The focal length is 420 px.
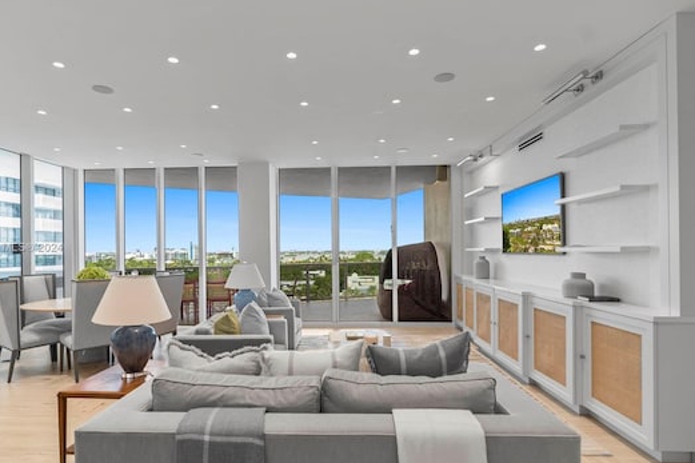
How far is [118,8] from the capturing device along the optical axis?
2543mm

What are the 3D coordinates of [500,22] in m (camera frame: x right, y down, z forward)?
(0.99, -1.37, 2.91)

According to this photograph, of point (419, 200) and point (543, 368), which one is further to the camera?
point (419, 200)

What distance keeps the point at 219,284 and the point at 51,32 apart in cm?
530

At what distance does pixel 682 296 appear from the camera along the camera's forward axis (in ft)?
9.05

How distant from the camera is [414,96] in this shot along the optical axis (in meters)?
4.21

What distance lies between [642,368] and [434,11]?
104 inches

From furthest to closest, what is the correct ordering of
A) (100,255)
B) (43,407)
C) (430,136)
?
(100,255) > (430,136) > (43,407)

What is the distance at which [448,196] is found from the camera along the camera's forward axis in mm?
7633

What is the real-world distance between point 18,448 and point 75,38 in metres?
2.85

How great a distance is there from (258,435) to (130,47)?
2.88m

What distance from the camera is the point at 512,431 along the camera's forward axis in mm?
1474

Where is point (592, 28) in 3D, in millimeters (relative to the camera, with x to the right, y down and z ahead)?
(1643, -1361, 3037)

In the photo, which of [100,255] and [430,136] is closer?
[430,136]

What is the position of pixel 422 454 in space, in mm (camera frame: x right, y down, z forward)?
(250, 755, 1425)

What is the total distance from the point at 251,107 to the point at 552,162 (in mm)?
3259

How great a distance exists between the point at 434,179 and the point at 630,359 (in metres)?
5.16

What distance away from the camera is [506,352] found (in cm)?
480

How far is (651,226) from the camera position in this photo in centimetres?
325

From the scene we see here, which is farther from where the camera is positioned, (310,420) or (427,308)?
(427,308)

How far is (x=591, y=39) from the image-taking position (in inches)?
125

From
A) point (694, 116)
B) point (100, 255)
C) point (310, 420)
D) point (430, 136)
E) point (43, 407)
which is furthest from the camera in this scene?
point (100, 255)

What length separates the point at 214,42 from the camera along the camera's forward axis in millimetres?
3015
